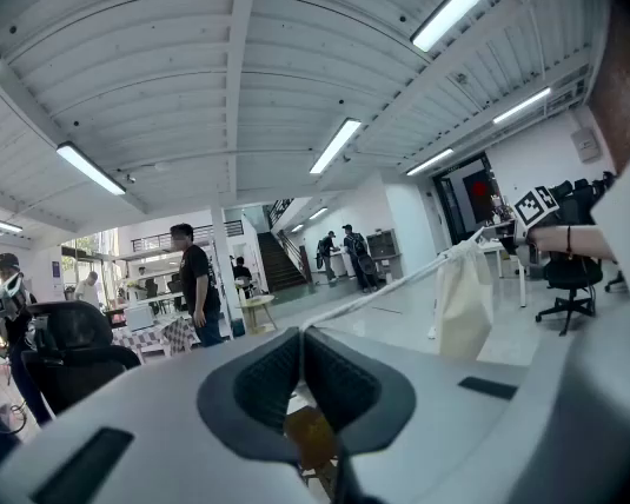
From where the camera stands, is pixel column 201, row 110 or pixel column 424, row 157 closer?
pixel column 201, row 110
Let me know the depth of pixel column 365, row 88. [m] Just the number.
1.58
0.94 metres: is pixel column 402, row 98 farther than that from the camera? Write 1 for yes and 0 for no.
1
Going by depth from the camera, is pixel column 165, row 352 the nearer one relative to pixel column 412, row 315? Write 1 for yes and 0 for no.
1
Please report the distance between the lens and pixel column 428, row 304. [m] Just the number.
2.52
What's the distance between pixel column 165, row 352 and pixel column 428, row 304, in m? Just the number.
3.44
